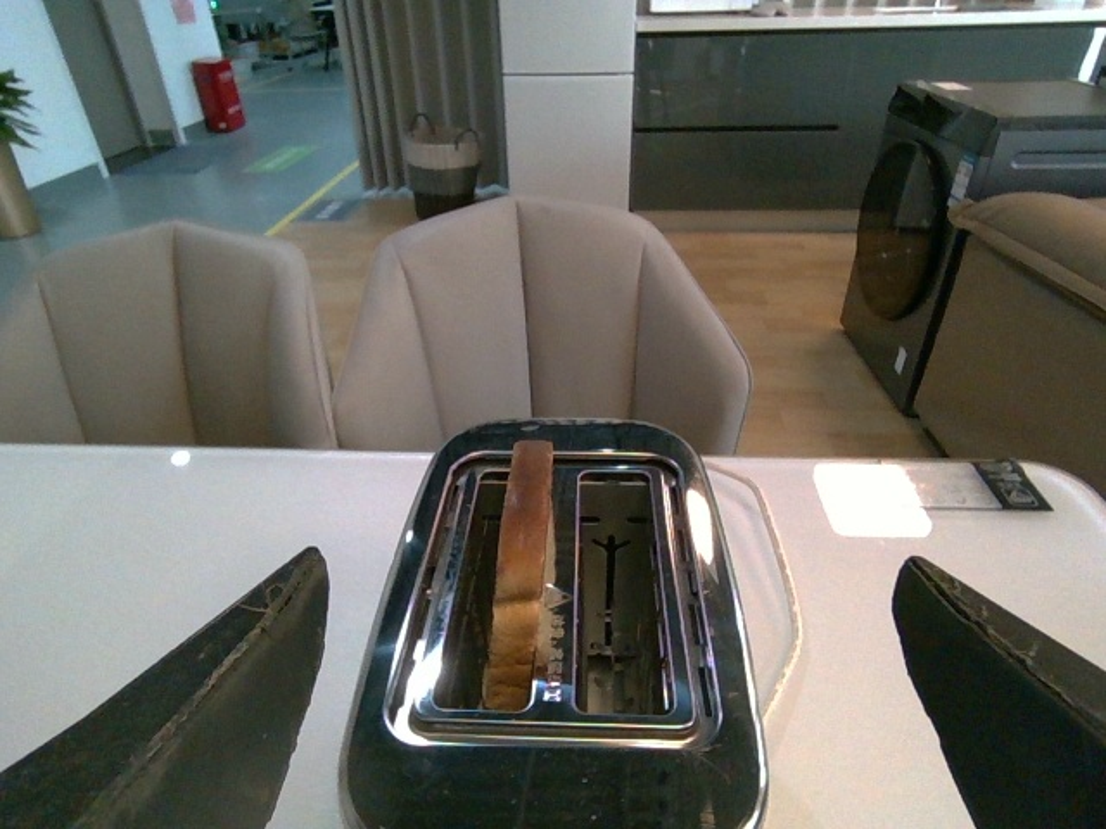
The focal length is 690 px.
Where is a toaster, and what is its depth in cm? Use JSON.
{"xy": [553, 784], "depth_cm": 22.5}
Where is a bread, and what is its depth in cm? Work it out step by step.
Location: (517, 570)
Opposite edges: (496, 573), (544, 578)
Size in the image = √((544 - 496)² + (578 - 573)²) = 48 px
Actual size ≈ 2.0 cm
Depth = focal length × actual size / size in the image = 690 × 2.0 / 48 = 28.8 cm
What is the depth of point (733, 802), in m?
0.222
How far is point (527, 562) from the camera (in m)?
0.279
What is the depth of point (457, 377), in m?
0.873
